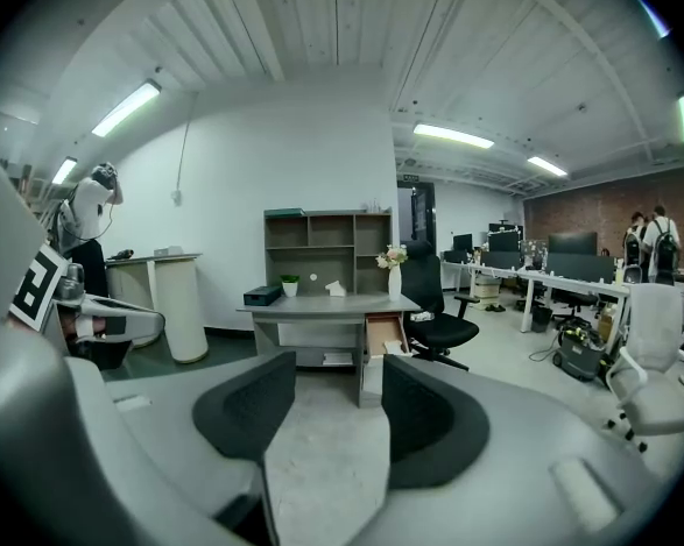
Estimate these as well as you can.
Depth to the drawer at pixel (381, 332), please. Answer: approximately 93 cm
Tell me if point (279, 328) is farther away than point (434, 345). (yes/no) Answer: yes
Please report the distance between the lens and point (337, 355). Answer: approximately 117 cm
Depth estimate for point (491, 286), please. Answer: approximately 246 cm
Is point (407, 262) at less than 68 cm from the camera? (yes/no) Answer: no
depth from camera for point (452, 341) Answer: approximately 103 cm
